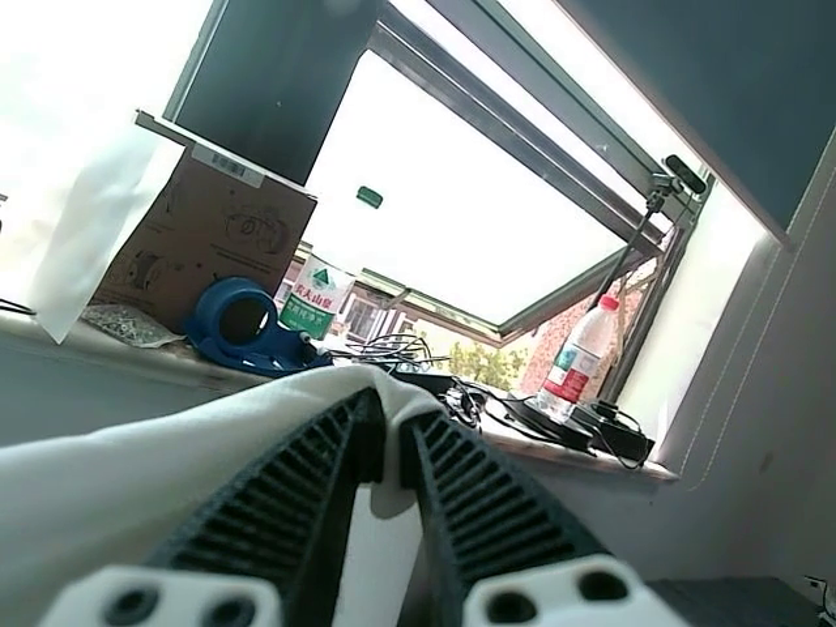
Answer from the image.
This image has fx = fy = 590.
the bottle near (588, 342) how wide
Answer in centimeters. 7.8 centimetres
please estimate depth for the pale grey ledge near (175, 365)
Answer in centimeters. 58.0 centimetres
Of the two, the bottle near (588, 342) and the brown cardboard box, which is closest to the camera? the brown cardboard box
